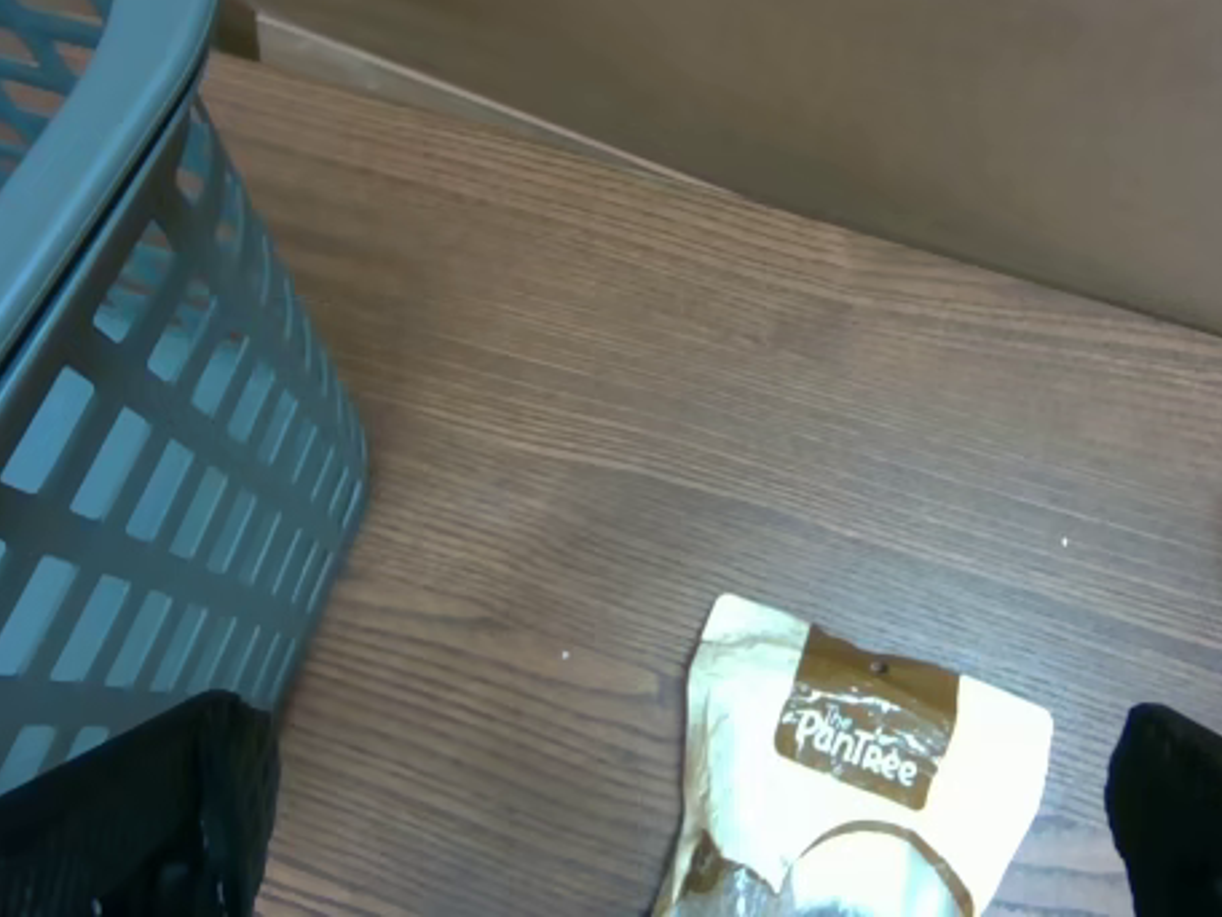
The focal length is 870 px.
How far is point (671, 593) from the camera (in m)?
0.402
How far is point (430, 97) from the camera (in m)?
0.502
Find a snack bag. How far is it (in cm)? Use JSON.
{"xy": [869, 760], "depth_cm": 35.7}
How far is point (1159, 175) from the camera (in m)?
0.384
